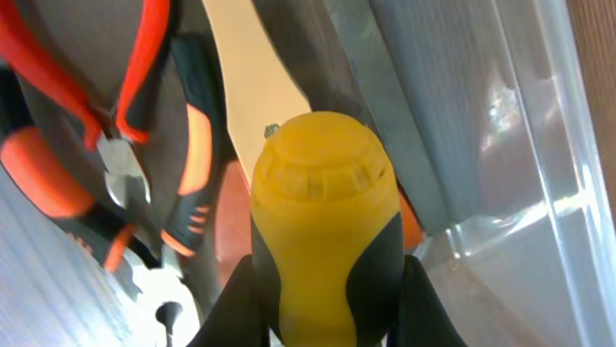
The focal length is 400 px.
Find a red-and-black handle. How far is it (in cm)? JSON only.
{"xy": [191, 48], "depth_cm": 15.0}
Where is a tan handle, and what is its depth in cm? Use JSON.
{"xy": [264, 99], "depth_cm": 15.7}
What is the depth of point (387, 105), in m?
0.180
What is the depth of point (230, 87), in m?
0.154
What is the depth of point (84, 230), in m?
0.158
